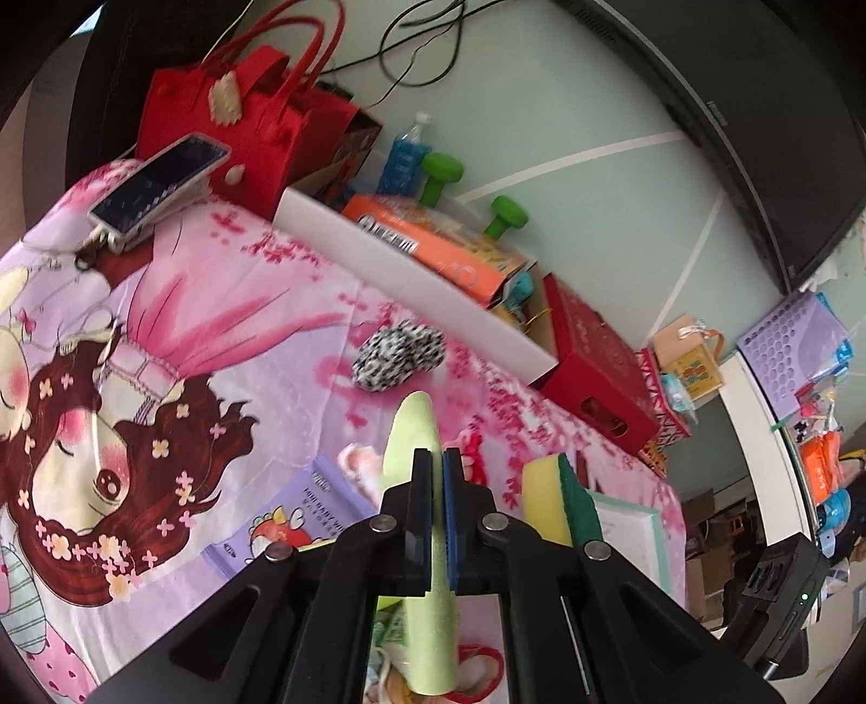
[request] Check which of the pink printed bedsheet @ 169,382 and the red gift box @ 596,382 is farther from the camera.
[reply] The red gift box
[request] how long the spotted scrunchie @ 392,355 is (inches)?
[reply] 3.3 inches
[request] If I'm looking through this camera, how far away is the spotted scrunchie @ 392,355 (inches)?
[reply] 10.1 inches
